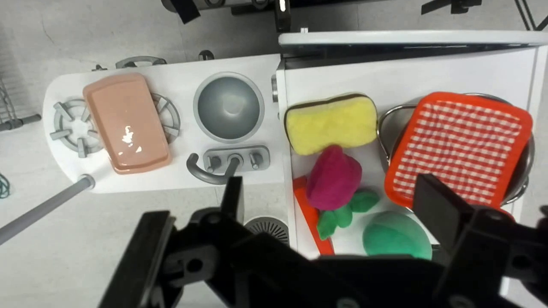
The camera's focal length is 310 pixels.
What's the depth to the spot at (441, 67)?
About 30.8 centimetres.
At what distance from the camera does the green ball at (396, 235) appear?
About 31.6 centimetres.
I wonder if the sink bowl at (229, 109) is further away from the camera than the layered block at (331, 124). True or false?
True.
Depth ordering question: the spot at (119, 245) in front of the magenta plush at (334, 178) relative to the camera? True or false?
False.
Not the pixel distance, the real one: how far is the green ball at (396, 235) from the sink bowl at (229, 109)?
About 53.4 centimetres.
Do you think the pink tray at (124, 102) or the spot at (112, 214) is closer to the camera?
The pink tray at (124, 102).
